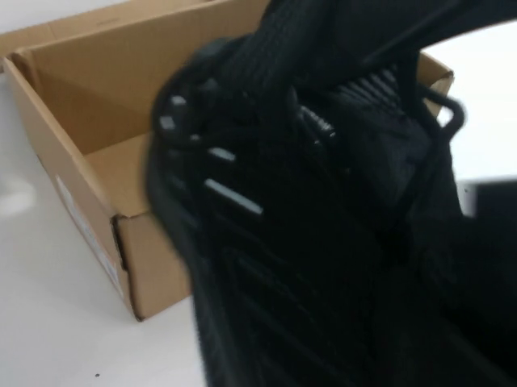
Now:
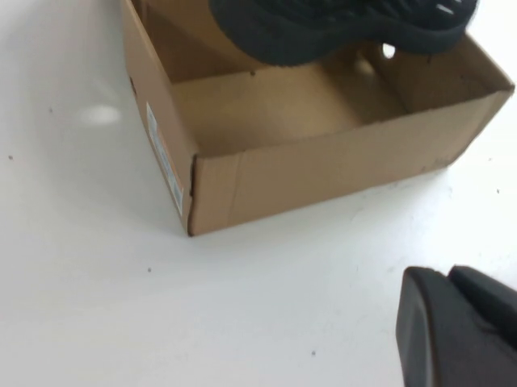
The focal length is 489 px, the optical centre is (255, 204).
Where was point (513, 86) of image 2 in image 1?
[451, 71]
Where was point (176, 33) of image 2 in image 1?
[79, 95]
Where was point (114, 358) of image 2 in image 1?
out of view
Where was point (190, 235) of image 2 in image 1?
[139, 318]
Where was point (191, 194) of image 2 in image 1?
[125, 267]
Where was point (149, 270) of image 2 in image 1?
[98, 375]
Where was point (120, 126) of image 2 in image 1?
[35, 210]
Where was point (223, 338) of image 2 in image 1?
out of view
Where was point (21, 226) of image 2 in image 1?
out of view
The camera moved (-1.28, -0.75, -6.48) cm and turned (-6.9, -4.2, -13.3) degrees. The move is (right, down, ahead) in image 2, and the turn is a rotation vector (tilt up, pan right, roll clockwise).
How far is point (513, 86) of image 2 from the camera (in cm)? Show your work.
Same point in image 1: (451, 71)
Lens distortion: small
Without the rotation = (451, 71) rotated by (6.9, 4.2, 13.3) degrees = (536, 57)
Disparity in y = 57 - 86 = -29 px
Pixels from centre = 57 - 204 = -147 px
Depth = (focal length * move down - pixels from centre * move ahead) / disparity = (489 * (-0.75) - (-147) * (-6.48)) / (-29) = (-366.75 - 952.56) / (-29) = -1319.31 / (-29) = 45.5 cm
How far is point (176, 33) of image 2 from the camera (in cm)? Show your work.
Same point in image 1: (79, 95)
Lens distortion: small
Without the rotation = (79, 95) rotated by (6.9, 4.2, 13.3) degrees = (149, 0)
Disparity in y = 0 - 33 = -33 px
Pixels from centre = 0 - 204 = -204 px
Depth = (focal length * move down - pixels from centre * move ahead) / disparity = (489 * (-0.75) - (-204) * (-6.48)) / (-33) = (-366.75 - 1321.92) / (-33) = -1688.67 / (-33) = 51.2 cm
